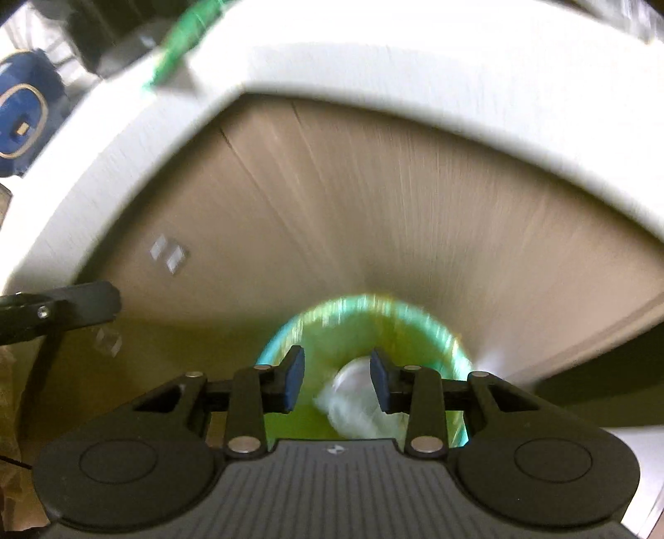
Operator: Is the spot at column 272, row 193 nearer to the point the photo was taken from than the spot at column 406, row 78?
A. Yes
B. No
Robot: B. No
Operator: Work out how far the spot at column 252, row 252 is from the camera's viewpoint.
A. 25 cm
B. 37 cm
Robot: B. 37 cm
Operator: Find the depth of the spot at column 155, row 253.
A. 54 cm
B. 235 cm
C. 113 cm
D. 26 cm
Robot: D. 26 cm
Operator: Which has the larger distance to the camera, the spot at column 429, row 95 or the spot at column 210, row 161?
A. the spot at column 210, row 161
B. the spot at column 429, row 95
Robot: A. the spot at column 210, row 161
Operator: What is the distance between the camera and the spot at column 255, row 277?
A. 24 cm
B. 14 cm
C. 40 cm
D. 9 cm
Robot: C. 40 cm
